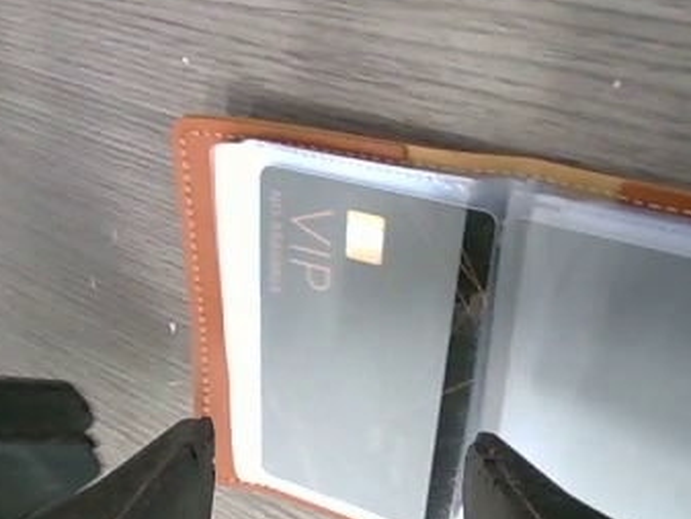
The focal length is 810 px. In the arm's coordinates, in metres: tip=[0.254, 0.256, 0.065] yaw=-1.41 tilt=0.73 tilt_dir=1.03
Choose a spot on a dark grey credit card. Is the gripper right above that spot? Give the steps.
Dark grey credit card: at (372, 273)
Where the gripper would land: (426, 375)
Gap right in the image: about -0.013 m
Gap up in the image: about 0.021 m
Image right, in the arm's axes = (cos(yaw), sin(yaw)) = (cos(-1.41), sin(-1.41)) = (0.160, -0.987)
Image up, in the arm's axes = (-sin(yaw), cos(yaw)) = (0.987, 0.160)
Move = gap right * image right + gap up * image up = -0.013 * (0.160, -0.987) + 0.021 * (0.987, 0.160) = (0.019, 0.016) m
New position = tip + move = (0.254, 0.256) + (0.019, 0.016) = (0.273, 0.272) m
Length of the move = sqrt(0.019^2 + 0.016^2) = 0.025 m
Lined up (within 0.02 m)? 0.025 >= 0.02, so no
